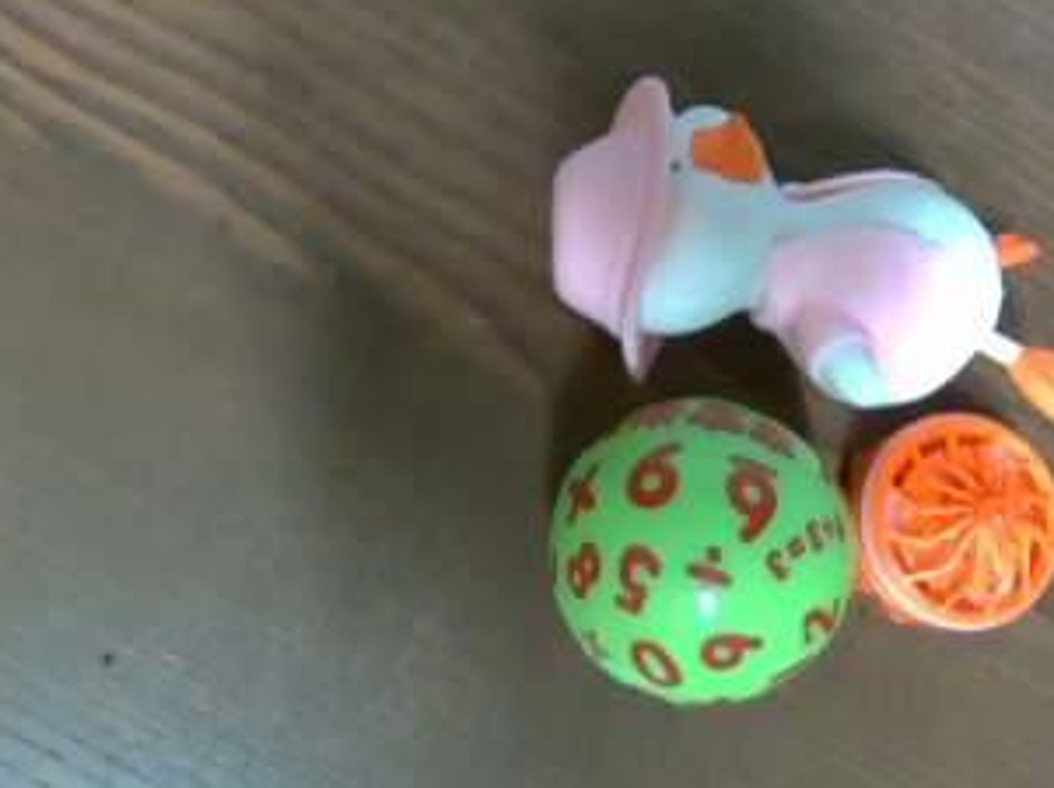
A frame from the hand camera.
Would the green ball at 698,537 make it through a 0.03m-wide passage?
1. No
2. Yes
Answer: 1. No
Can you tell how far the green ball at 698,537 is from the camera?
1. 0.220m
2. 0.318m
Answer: 1. 0.220m
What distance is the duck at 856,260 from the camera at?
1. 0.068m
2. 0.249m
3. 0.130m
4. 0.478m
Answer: 2. 0.249m
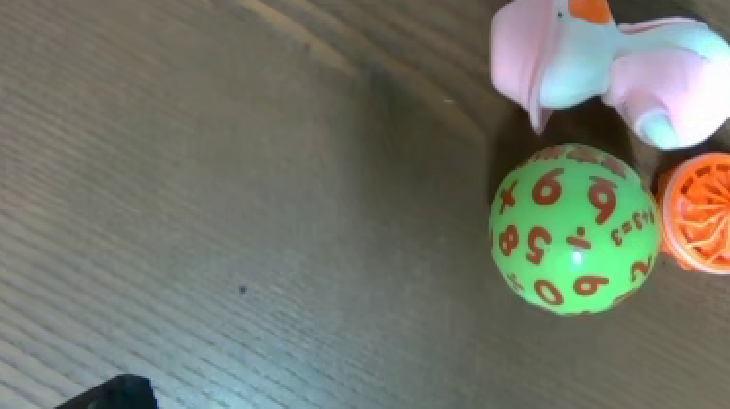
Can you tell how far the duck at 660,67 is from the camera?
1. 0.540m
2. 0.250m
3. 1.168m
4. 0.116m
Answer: 2. 0.250m
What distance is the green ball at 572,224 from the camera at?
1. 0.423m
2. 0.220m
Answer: 2. 0.220m
